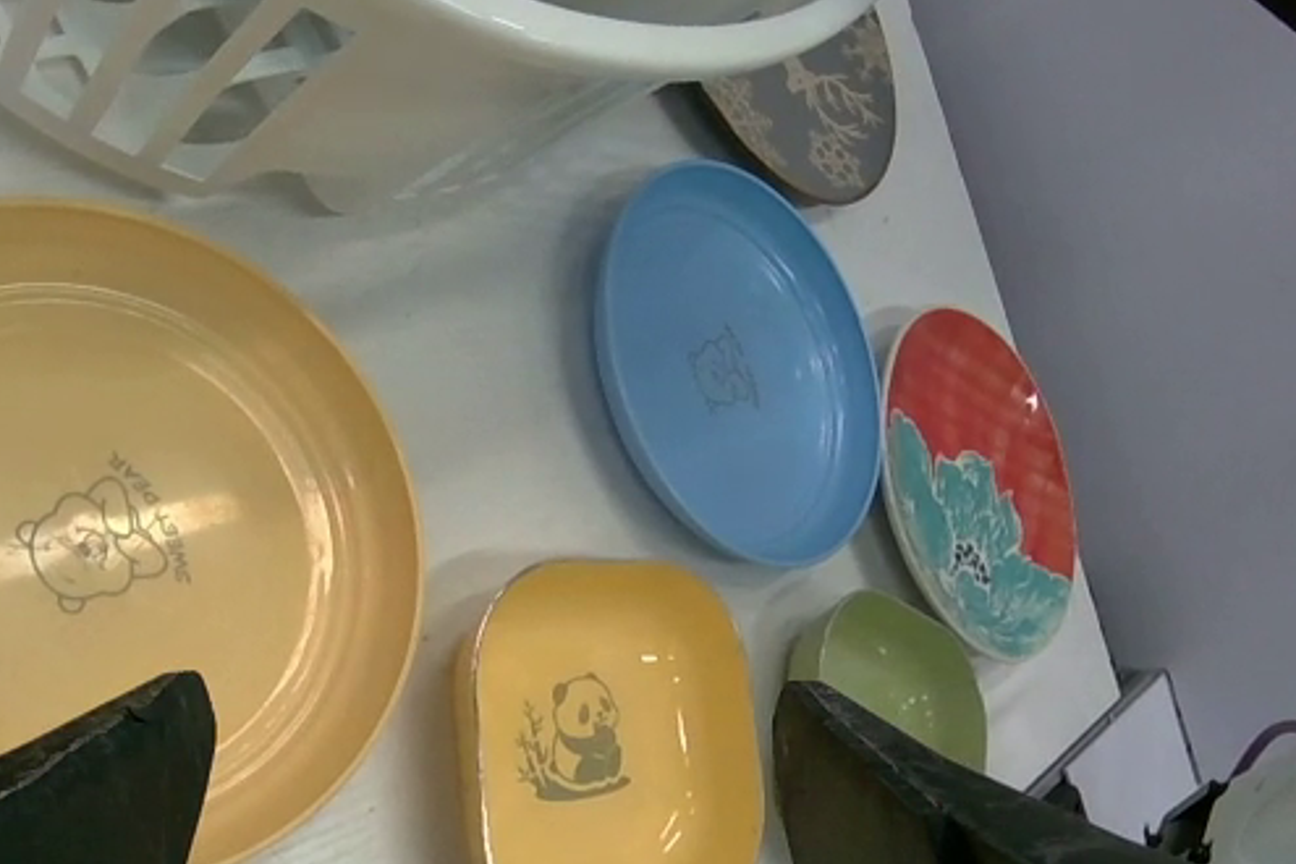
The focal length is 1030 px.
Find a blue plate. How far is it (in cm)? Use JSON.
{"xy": [734, 352], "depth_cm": 51.3}
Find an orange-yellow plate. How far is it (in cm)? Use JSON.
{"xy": [606, 708], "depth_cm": 42.6}
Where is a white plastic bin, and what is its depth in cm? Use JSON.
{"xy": [373, 72], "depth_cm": 25.8}
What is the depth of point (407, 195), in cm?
36.7
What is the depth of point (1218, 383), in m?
0.697
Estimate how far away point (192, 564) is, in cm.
32.5
